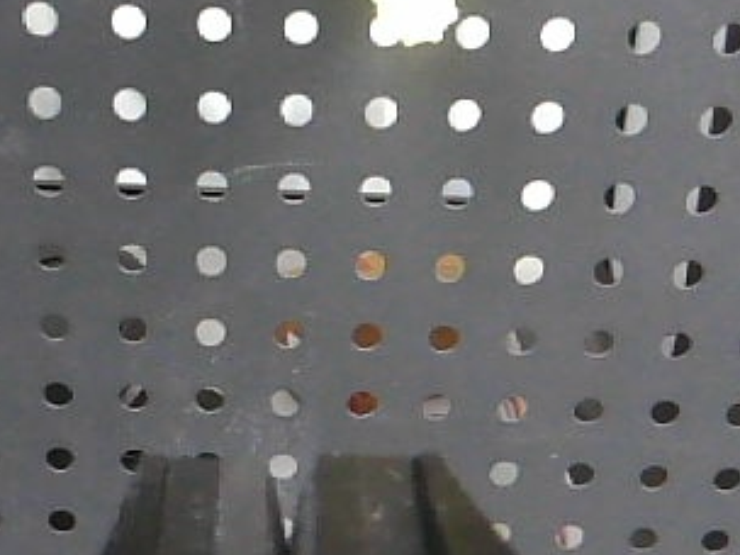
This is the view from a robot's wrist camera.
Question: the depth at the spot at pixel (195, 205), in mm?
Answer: 237

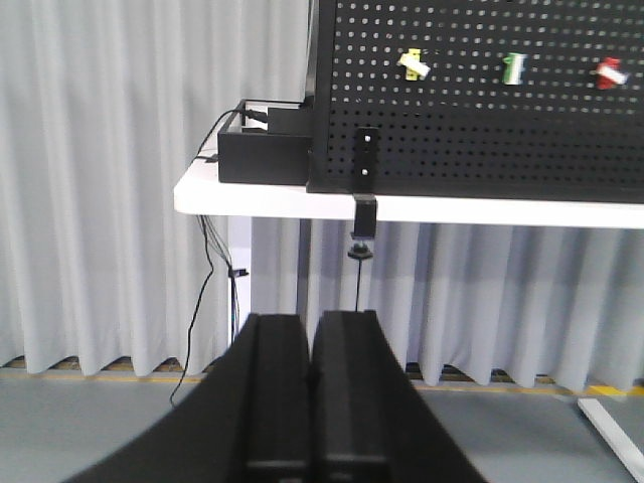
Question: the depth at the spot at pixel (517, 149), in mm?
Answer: 677

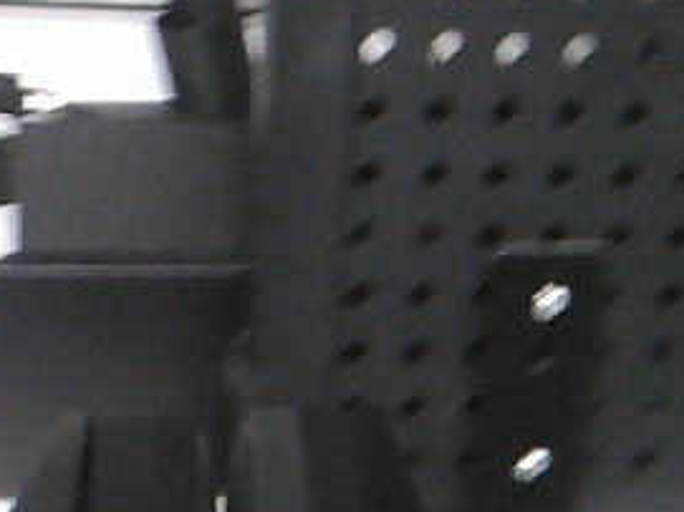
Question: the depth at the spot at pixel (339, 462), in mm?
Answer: 106

